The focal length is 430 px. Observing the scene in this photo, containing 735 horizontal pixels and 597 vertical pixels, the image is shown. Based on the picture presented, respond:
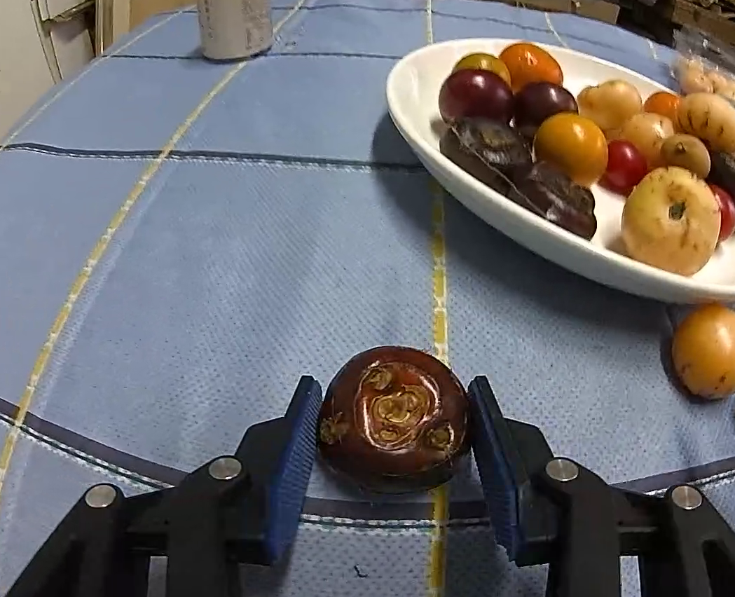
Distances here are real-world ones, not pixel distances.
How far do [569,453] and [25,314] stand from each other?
0.227 m

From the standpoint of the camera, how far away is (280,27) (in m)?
0.374

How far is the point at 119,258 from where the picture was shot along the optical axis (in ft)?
0.568

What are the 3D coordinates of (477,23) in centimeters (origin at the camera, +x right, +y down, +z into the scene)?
(12.0, -30.8, 40.1)

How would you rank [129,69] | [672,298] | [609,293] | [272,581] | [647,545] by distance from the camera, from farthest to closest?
[129,69] → [609,293] → [672,298] → [272,581] → [647,545]

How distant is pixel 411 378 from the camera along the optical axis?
4.38 inches

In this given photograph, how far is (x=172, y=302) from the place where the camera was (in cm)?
15.9

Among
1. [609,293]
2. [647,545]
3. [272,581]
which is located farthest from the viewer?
[609,293]

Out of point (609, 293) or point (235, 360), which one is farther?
point (609, 293)

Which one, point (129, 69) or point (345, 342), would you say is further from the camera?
point (129, 69)

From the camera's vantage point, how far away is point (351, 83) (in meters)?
0.281

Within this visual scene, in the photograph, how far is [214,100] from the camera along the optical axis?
10.47 inches

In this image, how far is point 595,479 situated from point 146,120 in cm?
30.8

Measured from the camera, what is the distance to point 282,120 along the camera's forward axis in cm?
24.6

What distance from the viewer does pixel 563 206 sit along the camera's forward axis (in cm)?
14.6

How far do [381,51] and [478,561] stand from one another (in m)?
0.362

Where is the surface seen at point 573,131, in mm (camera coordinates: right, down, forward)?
(94, -76, 171)

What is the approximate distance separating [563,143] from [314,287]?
0.417 ft

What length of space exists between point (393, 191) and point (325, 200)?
0.033 metres

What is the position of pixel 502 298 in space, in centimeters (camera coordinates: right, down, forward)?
(5.3, 0.0, 16.3)

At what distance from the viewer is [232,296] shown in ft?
0.532

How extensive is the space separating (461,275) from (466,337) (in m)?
0.030

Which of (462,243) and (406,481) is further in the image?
(462,243)
